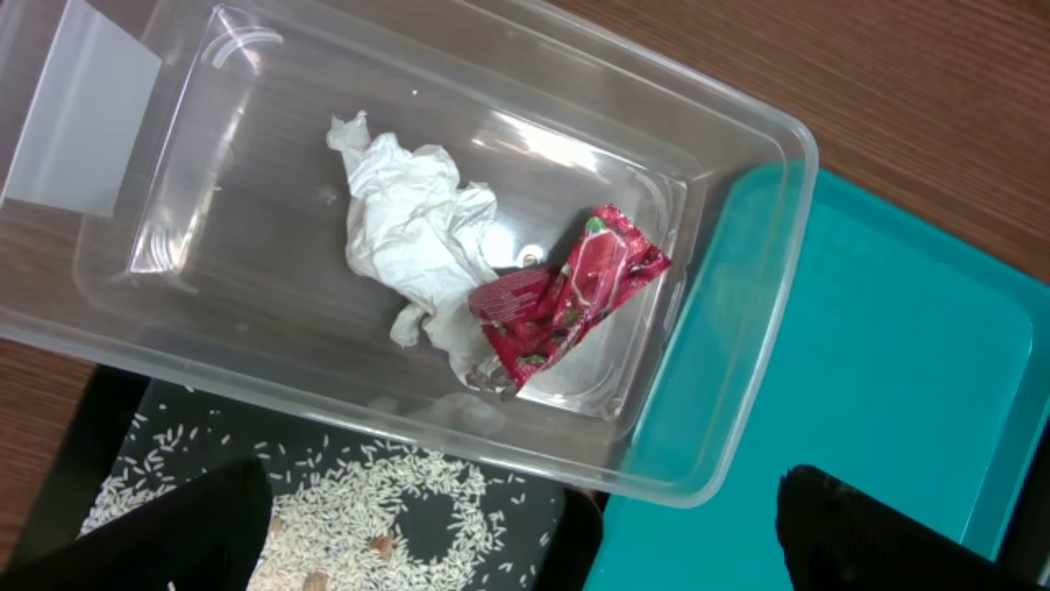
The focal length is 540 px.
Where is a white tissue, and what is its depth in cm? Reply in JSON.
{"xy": [417, 220], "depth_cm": 26.2}
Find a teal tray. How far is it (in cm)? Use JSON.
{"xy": [903, 401], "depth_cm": 38.5}
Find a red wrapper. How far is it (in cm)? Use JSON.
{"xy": [542, 306], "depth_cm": 28.8}
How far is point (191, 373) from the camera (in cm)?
19.7
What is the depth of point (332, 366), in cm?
30.1
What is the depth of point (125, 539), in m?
0.06
